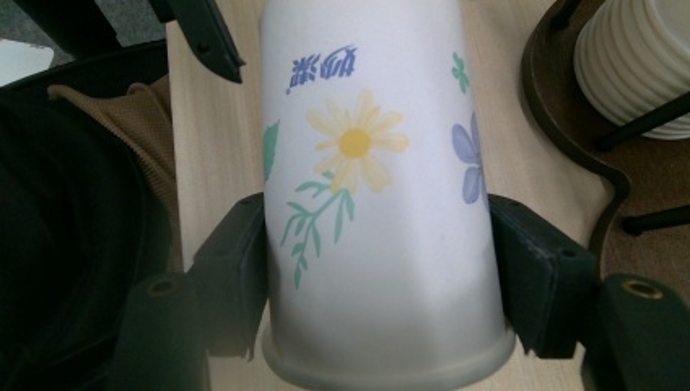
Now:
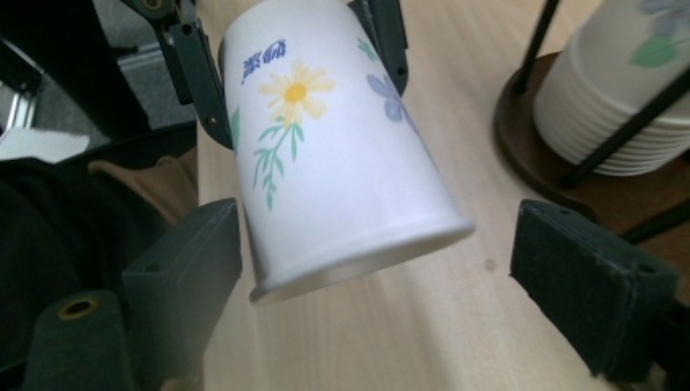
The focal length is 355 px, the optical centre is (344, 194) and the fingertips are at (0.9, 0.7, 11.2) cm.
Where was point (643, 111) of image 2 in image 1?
out of view
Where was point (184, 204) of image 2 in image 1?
[161, 141]
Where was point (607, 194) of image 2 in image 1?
[646, 160]
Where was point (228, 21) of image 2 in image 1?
out of view
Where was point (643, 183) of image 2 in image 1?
[689, 148]
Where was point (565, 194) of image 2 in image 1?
[597, 158]
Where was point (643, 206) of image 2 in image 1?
[683, 175]
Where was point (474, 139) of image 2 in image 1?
[497, 84]
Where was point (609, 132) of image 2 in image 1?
[672, 91]
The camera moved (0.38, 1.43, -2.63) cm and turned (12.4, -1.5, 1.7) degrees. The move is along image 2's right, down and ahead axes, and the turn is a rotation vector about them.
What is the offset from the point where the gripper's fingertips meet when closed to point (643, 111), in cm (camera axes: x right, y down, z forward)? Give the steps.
Match in image 1: out of view, so can't triangulate
Depth by eye ~ 12.6 cm
Right of the camera = (x - centre x) * depth / focal length = (643 - 344) * 12.6 / 355 = 10.6 cm
Down from the camera = (y - centre y) * depth / focal length = (111 - 194) * 12.6 / 355 = -2.9 cm
Offset = (right, down, depth) - fingertips = (10.6, -2.9, 12.6) - (0.9, 0.7, 11.2) = (9.7, -3.6, 1.4) cm
Would the fingertips close on that exact spot? no
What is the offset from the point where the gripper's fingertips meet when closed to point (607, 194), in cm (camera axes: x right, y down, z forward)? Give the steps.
Match in image 1: (646, 160)
Lens distortion: small
With the camera's turn undone = (646, 160) rotated by (-12.4, 1.5, -1.7) degrees = (662, 228)
Shift in x = 662 - 607 = 55 px
Pixels from centre = 662 - 344 = 318 px
Depth = (focal length * move right - pixels from centre * move ahead) / shift = (355 * 0.38 - 318 * (-2.63)) / 55 = (134.9 - (-836.34)) / 55 = 971.24 / 55 = 17.7 cm
Right of the camera ~ 13.3 cm
Down from the camera ~ 0.0 cm
Offset = (right, down, depth) - fingertips = (13.3, 0.0, 17.7) - (0.9, 0.7, 11.2) = (12.4, -0.7, 6.5) cm
Would the fingertips close on that exact spot? no
